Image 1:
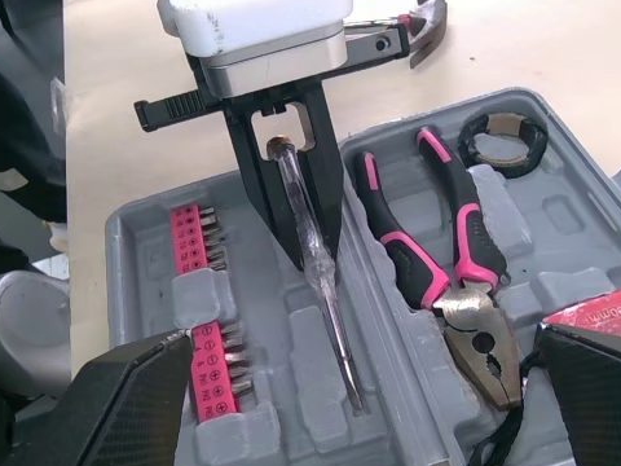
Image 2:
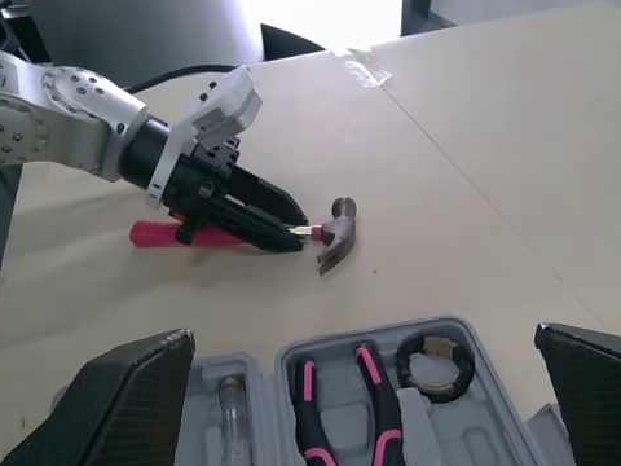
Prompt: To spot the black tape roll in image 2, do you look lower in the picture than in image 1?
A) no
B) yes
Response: B

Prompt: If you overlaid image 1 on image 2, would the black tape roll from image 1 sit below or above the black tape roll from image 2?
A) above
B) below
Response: A

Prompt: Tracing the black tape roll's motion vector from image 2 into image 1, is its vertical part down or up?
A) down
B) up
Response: B

